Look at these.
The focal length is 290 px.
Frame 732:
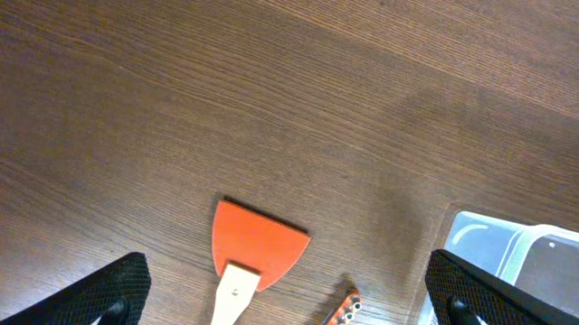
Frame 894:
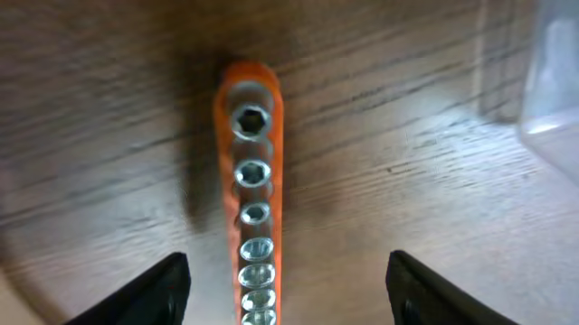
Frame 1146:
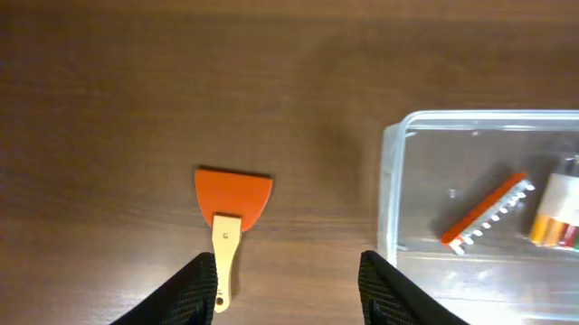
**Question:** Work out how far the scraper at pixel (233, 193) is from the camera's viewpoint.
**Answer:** 36.7 cm

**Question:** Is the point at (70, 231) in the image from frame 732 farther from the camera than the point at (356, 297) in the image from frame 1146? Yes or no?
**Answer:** No

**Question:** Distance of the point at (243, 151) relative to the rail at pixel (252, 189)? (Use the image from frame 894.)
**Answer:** 1.0 cm

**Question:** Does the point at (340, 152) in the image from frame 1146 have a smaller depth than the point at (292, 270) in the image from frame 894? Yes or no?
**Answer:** No

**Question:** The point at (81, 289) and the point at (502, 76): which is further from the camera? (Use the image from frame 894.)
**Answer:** The point at (81, 289)

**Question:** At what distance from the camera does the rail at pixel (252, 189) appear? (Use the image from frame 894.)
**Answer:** 7.0 cm

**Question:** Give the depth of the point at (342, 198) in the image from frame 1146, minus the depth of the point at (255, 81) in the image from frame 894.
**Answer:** 30.3 cm

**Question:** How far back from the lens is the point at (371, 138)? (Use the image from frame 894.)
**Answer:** 9.0 cm

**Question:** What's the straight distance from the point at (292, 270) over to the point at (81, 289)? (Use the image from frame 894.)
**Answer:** 8.2 cm

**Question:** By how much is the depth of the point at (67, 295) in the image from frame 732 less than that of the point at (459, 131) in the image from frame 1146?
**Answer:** 28.2 cm

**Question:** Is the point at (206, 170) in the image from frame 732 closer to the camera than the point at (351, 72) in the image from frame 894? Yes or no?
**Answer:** No

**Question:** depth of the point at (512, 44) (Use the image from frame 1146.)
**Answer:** 33.3 cm

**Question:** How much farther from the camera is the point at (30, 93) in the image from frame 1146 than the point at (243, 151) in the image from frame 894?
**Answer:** 31.5 cm

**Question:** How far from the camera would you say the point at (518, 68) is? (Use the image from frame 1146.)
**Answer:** 33.5 cm

